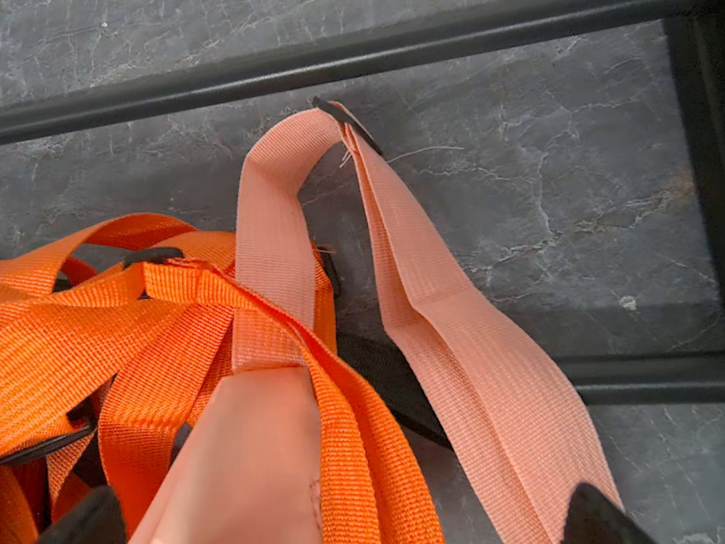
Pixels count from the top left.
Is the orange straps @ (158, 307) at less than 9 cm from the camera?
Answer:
no
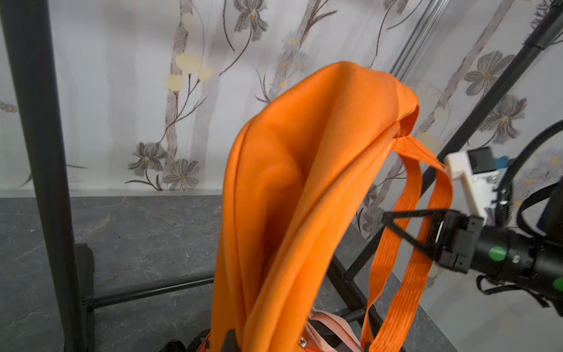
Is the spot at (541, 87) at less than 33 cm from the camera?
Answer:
no
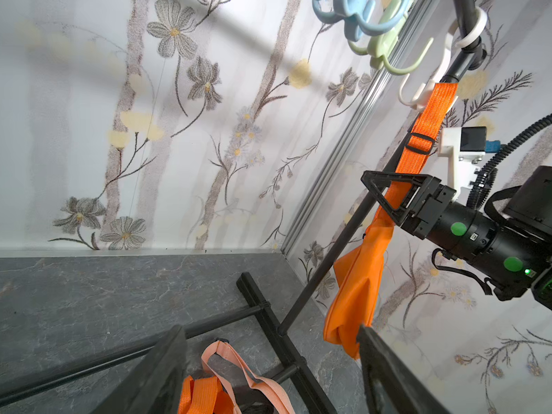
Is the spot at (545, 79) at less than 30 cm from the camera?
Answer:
no
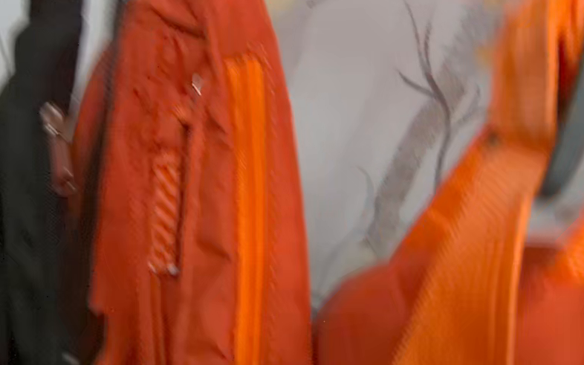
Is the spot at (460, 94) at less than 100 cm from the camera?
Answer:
yes
